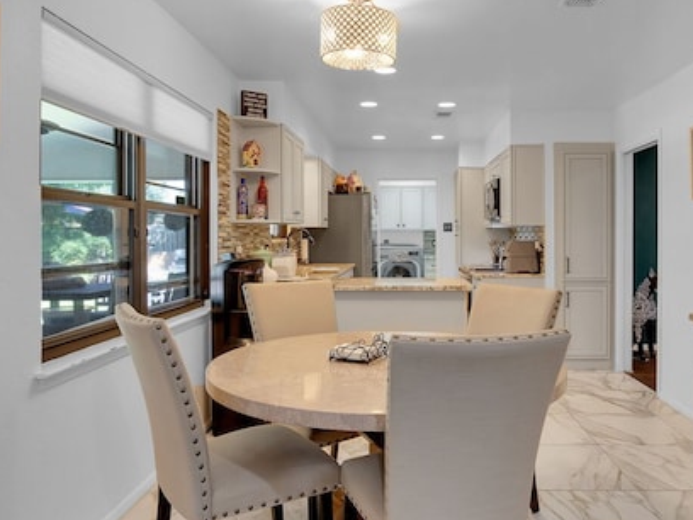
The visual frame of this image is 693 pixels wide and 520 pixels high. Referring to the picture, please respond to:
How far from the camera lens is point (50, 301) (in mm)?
2356

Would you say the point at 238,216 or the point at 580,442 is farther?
the point at 238,216

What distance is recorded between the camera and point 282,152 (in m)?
4.09

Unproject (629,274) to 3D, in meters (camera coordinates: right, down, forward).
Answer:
(2.47, 0.13, 4.64)

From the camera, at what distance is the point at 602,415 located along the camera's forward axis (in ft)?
12.0

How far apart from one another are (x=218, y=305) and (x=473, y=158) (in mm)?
4513

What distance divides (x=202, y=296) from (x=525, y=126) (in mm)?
3199

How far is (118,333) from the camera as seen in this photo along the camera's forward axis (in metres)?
2.62

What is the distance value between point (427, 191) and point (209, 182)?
200 inches

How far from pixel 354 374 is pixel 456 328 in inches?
77.7

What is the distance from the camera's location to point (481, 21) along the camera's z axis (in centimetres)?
289

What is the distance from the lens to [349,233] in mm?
6885

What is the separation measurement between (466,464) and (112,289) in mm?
1982

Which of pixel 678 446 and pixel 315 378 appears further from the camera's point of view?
pixel 678 446

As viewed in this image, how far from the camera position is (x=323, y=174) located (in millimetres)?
6064

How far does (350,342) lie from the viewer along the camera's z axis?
2.45 metres

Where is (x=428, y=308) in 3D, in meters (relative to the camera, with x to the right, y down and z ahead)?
(0.57, 0.33, 3.79)

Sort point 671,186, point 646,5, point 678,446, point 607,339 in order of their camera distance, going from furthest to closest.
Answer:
point 607,339 → point 671,186 → point 678,446 → point 646,5

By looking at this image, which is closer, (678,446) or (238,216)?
(678,446)

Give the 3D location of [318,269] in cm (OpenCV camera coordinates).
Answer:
(-27, 9, 586)

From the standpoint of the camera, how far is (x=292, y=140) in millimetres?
4368

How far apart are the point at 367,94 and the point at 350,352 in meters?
3.06

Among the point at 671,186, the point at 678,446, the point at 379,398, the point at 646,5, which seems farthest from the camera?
the point at 671,186
